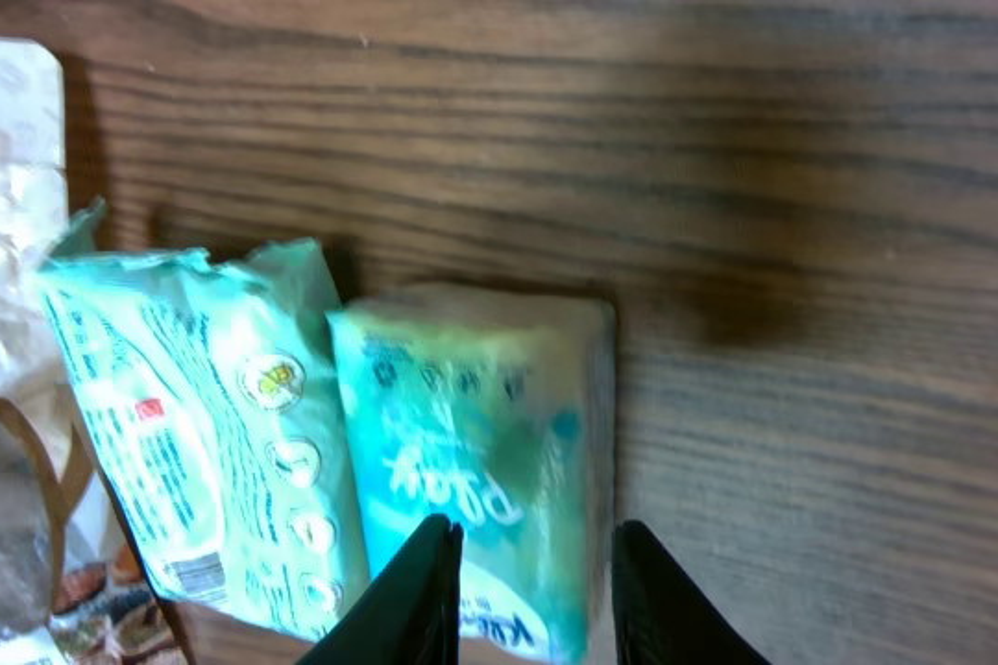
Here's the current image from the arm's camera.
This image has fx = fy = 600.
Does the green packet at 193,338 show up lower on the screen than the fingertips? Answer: No.
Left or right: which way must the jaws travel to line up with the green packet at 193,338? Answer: Easy: left.
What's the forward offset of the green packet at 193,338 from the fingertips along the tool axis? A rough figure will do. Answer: Looks like 3 centimetres.
